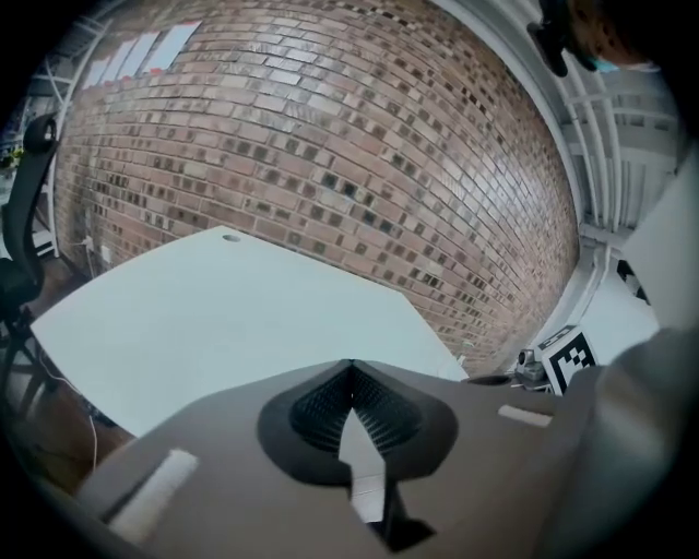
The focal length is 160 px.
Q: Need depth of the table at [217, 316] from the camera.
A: 0.208 meters.
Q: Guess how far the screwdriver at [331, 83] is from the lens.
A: This image doesn't seem to have a screwdriver in it.
